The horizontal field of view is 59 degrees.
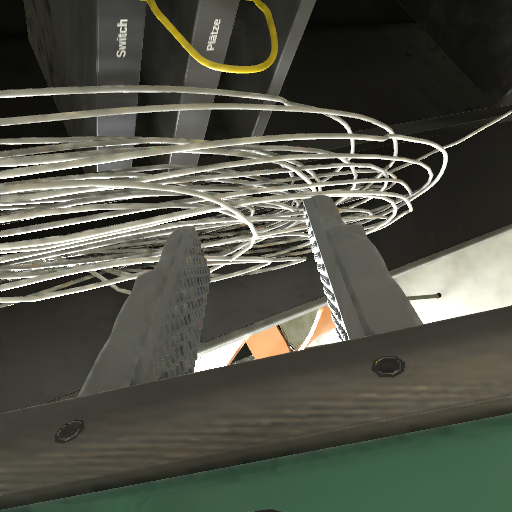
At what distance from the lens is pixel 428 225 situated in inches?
36.35

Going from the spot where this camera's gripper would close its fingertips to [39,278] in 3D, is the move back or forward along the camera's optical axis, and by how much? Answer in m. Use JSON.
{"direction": "forward", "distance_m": 0.228}

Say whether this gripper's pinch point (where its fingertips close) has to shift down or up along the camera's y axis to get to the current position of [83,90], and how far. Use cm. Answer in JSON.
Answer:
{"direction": "up", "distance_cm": 13.0}

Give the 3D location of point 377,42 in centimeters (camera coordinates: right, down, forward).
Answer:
(33.7, -59.2, 126.2)

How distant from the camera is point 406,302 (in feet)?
0.325

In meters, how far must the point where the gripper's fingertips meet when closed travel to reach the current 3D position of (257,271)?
0.516

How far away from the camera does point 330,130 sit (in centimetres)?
99.5

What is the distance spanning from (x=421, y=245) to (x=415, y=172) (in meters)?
0.203

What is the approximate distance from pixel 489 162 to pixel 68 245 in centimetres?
103.0

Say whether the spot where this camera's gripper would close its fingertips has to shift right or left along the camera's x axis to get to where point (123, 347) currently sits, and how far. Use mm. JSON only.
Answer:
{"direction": "left", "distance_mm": 32}

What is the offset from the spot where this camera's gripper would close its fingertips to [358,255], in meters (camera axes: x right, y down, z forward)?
(0.028, 0.007, -0.063)

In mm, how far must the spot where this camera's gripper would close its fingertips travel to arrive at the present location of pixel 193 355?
63

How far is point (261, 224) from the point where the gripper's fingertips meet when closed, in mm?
559

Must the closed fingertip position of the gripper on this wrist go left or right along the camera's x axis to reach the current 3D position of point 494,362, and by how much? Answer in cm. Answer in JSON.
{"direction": "right", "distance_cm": 3.3}

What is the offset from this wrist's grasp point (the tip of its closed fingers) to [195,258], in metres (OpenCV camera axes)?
(-0.022, 0.008, -0.017)

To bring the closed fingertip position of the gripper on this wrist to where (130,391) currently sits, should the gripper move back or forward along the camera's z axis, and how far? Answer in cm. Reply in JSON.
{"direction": "back", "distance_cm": 10.8}

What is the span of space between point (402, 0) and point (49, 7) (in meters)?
0.911

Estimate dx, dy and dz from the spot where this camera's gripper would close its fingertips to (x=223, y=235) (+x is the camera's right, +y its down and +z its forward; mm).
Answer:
(-49, -24, 505)

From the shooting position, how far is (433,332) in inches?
2.81

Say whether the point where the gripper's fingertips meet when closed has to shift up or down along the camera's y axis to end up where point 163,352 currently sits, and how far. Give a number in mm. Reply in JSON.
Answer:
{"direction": "down", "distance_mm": 31}
